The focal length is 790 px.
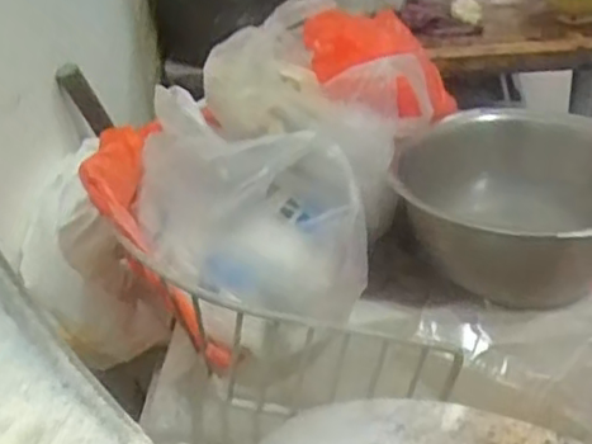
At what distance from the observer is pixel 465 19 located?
128.3 centimetres

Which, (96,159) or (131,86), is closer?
(96,159)

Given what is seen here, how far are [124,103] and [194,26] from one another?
0.28m

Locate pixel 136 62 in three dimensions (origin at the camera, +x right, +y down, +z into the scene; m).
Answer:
(-0.211, -0.211, 1.054)

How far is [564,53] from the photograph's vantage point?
120.8cm

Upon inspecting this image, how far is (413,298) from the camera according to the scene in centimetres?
68.6

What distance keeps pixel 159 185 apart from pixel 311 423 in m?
0.23

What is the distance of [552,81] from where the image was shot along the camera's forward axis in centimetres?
129.3

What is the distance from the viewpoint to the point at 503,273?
0.62 metres

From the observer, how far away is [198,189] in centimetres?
63.3

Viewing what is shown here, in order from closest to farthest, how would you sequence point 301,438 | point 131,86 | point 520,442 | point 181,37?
point 520,442 < point 301,438 < point 131,86 < point 181,37

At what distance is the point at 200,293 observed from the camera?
623 millimetres

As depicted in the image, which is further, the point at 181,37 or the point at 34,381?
the point at 181,37

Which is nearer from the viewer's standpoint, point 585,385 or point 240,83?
point 585,385

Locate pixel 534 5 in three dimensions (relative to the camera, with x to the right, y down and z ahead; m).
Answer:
(0.395, -0.358, 1.305)

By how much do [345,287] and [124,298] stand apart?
0.29 metres

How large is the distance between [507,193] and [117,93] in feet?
1.78

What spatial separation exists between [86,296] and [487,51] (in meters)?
0.75

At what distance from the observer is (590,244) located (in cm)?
58.1

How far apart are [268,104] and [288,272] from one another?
0.15 m

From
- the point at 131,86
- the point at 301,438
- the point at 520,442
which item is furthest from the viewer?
the point at 131,86

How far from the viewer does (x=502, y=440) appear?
561 mm

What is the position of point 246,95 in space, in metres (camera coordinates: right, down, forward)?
(-0.043, -0.109, 0.688)
